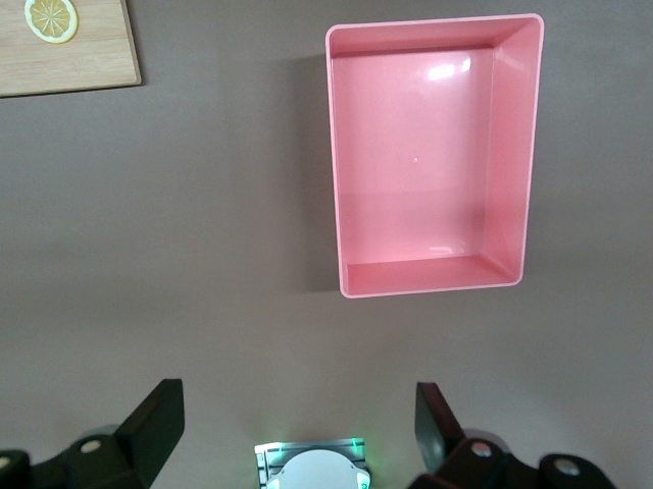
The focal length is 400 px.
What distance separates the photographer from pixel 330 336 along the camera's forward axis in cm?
64.5

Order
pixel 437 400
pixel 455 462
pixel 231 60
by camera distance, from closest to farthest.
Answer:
1. pixel 455 462
2. pixel 437 400
3. pixel 231 60

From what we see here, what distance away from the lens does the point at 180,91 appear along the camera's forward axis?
1.726 feet

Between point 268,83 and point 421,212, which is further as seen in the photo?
point 421,212

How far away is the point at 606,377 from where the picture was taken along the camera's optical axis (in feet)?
2.277

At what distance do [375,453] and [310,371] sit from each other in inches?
8.51

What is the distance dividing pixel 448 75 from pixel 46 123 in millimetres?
550

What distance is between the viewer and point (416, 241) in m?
0.603

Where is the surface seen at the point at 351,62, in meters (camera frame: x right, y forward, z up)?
(0.030, 0.525, 0.246)

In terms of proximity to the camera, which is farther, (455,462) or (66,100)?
(66,100)

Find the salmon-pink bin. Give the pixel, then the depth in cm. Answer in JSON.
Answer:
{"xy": [525, 152], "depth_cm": 48.0}

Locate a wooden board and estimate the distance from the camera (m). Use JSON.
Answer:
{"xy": [70, 71], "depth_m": 0.502}

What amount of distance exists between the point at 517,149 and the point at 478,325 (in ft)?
0.977

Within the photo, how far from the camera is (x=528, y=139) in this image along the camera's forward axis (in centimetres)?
47.5

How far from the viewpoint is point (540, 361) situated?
2.224ft

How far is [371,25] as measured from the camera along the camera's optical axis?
16.70 inches

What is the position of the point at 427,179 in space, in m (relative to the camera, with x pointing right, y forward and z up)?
(0.143, 0.576, 0.097)

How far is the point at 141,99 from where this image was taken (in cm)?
52.6

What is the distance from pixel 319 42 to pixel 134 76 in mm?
245
